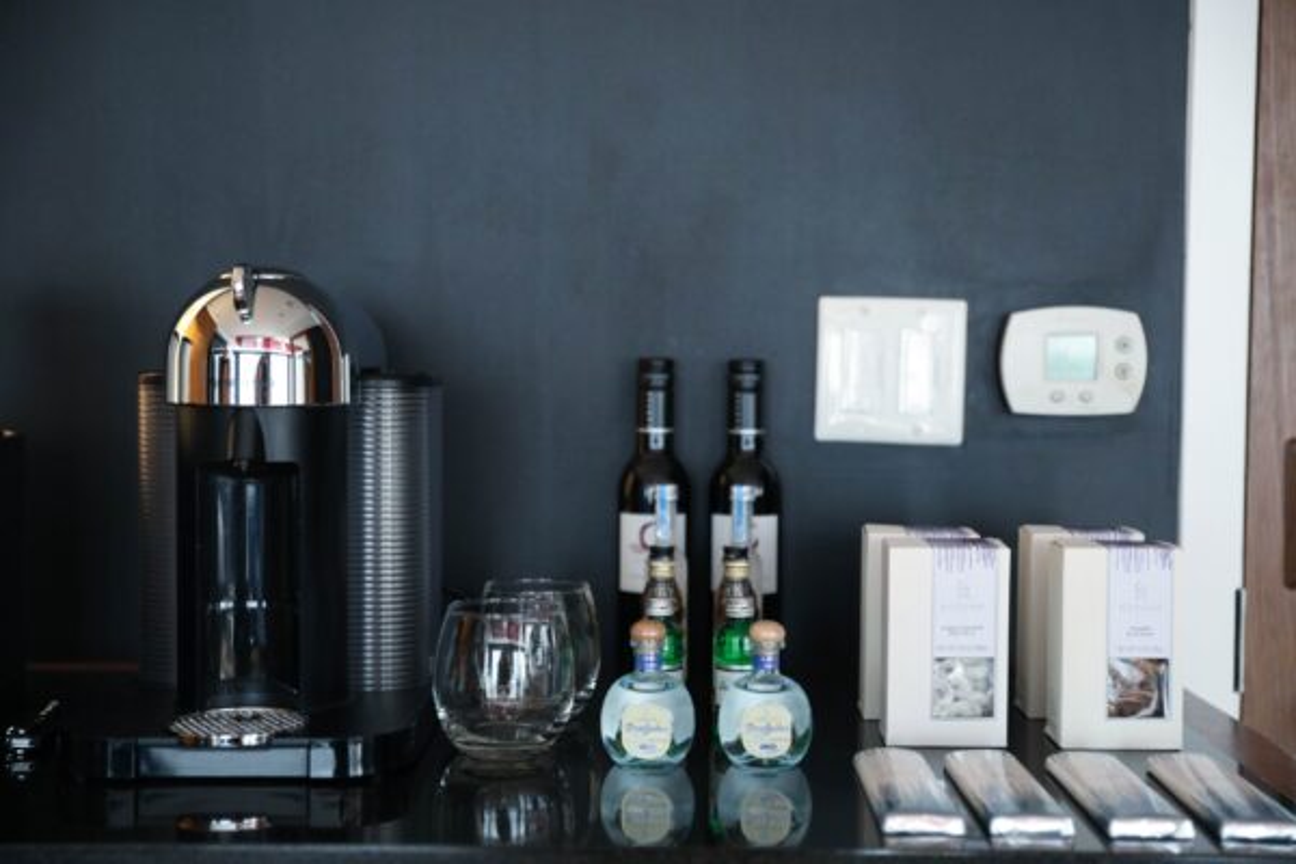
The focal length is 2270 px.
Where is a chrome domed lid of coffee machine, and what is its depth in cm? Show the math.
Position in the image: (258, 344)
Endpoints: (171, 344), (342, 346)
Apparent span = sqrt((342 - 171)^2 + (346 - 344)^2) = 171 px
Physical span: about 11.3 cm
Depth = focal length * physical span / apparent span = 2270 * 11.3 / 171 = 150.0 cm
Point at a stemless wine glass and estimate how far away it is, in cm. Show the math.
Position in the image: (504, 677)
Endpoints: (497, 761), (508, 597)
Apparent span = sqrt((508 - 497)^2 + (761 - 597)^2) = 164 px
Physical span: about 10.9 cm
Depth = focal length * physical span / apparent span = 2270 * 10.9 / 164 = 150.9 cm
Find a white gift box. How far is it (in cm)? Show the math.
Position in the image: (945, 642)
Endpoints: (945, 541), (947, 746)
Apparent span = sqrt((947 - 945)^2 + (746 - 541)^2) = 205 px
Physical span: about 14.2 cm
Depth = focal length * physical span / apparent span = 2270 * 14.2 / 205 = 157.2 cm
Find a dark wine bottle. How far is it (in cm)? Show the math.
Position in the image: (640, 495)
Endpoints: (625, 670), (662, 357)
Apparent span = sqrt((662 - 625)^2 + (670 - 357)^2) = 315 px
Physical span: about 24.9 cm
Depth = focal length * physical span / apparent span = 2270 * 24.9 / 315 = 179.4 cm
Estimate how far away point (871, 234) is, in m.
1.835
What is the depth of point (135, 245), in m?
1.839
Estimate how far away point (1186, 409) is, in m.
1.847
